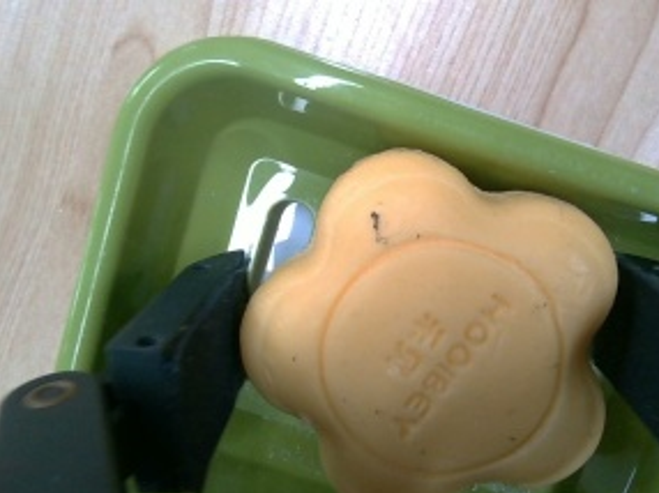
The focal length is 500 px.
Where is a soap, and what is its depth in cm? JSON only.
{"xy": [418, 328], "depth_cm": 6.7}
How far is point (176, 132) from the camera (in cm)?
8.5
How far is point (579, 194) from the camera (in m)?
0.074
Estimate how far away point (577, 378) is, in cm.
7.2
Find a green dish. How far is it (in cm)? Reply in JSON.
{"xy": [250, 120], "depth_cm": 10.3}
